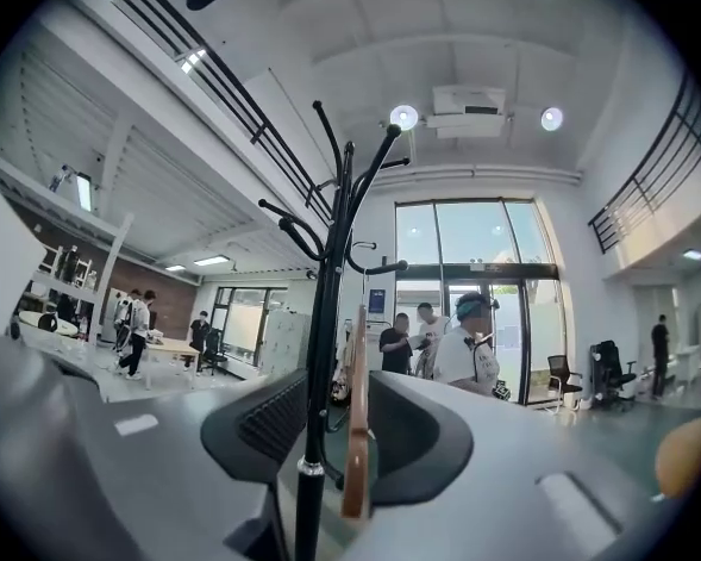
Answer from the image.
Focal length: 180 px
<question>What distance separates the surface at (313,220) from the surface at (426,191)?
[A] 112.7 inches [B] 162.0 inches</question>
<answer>[A]</answer>
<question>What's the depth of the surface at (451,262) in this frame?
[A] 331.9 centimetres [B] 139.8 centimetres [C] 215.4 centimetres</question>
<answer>[A]</answer>
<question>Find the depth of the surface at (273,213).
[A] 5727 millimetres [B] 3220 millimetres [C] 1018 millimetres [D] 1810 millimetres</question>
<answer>[D]</answer>
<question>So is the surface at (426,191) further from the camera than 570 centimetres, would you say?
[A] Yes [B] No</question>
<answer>[B]</answer>
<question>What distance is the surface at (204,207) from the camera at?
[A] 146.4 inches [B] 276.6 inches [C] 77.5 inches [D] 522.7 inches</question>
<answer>[C]</answer>
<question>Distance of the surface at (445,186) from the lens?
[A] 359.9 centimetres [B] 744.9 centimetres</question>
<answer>[A]</answer>
